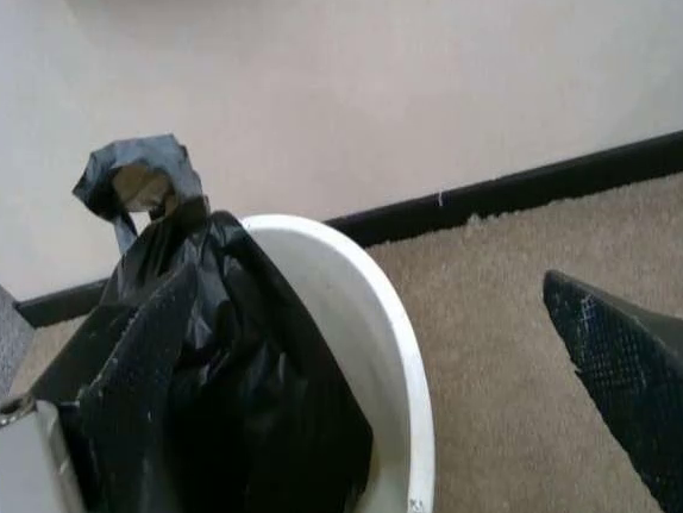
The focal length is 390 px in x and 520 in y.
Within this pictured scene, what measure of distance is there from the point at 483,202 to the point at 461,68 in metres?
0.167

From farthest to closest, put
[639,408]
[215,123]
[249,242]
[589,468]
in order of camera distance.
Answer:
[215,123], [589,468], [249,242], [639,408]

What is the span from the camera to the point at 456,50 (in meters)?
0.455

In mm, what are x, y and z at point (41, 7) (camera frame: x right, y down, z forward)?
(-337, -209, 417)

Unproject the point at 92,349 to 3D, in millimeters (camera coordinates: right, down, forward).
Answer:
(-51, 14, 75)

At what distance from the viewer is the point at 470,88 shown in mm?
483

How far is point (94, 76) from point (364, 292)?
1.408ft

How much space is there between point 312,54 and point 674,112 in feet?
1.504

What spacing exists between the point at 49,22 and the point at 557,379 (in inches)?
25.97

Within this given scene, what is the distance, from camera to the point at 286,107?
1.622ft

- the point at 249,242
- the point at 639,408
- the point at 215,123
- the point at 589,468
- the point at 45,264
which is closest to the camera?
the point at 639,408

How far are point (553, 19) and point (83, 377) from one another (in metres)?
0.510

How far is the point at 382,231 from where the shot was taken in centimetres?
60.8

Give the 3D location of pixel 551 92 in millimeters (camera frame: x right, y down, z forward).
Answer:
(256, -151, 487)

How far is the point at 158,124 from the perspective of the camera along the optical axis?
504 millimetres

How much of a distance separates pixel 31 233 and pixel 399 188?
0.598 metres

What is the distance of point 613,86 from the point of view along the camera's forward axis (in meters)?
0.485

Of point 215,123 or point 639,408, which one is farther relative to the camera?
point 215,123

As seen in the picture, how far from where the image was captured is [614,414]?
92 millimetres

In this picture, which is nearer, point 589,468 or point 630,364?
point 630,364

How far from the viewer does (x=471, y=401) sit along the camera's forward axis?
0.468 m

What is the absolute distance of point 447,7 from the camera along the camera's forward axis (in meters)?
0.429

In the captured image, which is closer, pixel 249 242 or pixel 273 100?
pixel 249 242
